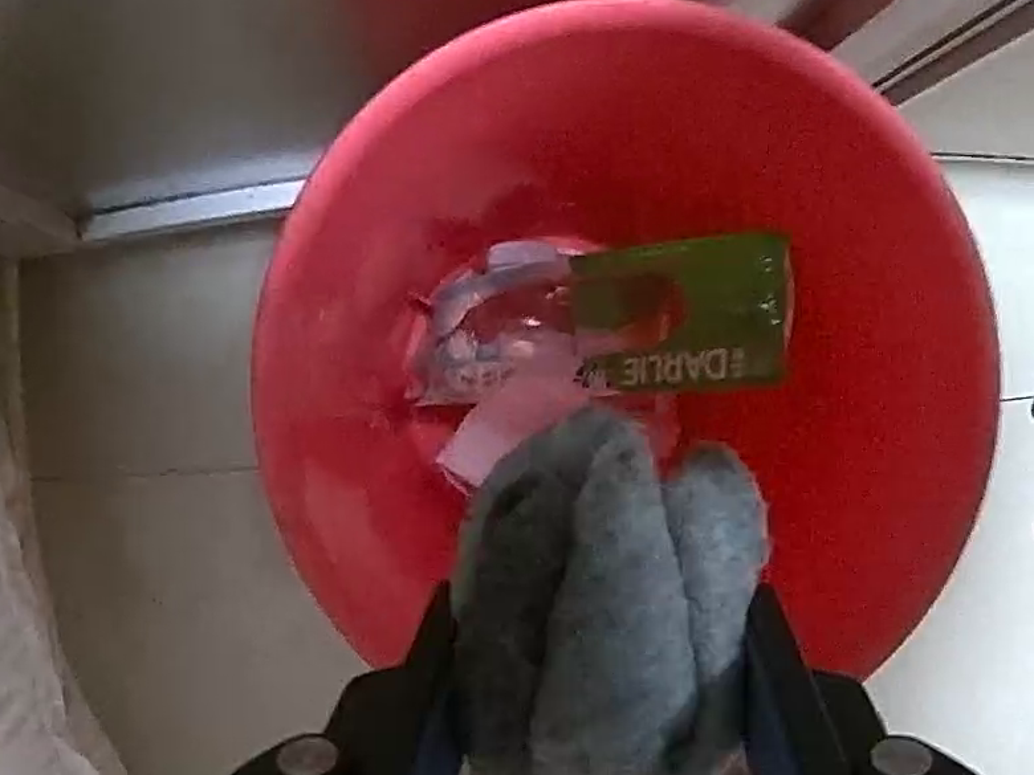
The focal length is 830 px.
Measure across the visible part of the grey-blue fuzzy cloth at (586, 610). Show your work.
Actual size ≈ 3.7 cm
Edges: (453, 591), (743, 633)
Apparent size = √((743 - 453)² + (633 - 591)²) = 293 px
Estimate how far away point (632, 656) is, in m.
0.090
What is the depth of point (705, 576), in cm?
9.9
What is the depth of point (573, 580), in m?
0.096
